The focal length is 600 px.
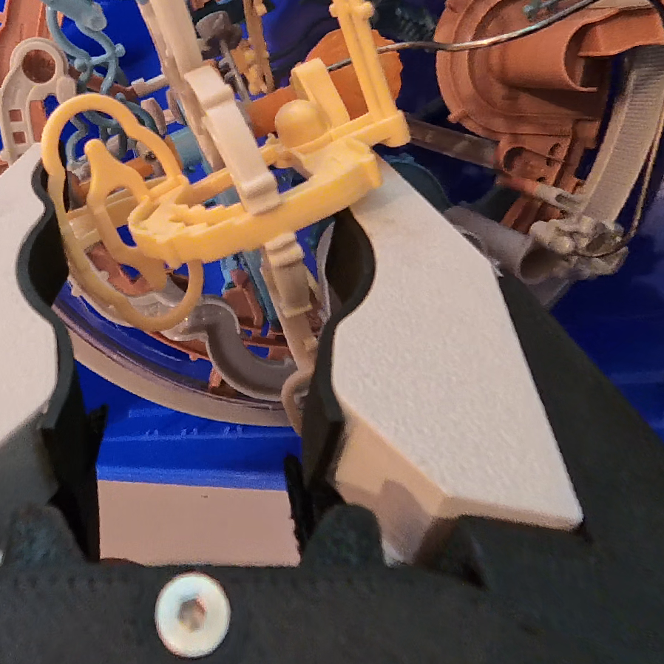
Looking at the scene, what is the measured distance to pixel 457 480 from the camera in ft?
0.237

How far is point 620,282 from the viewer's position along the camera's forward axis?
9.05 inches

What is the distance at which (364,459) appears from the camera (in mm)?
75

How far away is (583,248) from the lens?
16.3 cm

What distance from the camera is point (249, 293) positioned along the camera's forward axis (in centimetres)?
15.5

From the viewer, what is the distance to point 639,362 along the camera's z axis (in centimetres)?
21.1

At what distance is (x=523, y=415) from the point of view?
0.080 m

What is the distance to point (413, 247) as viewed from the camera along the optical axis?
10.1 centimetres
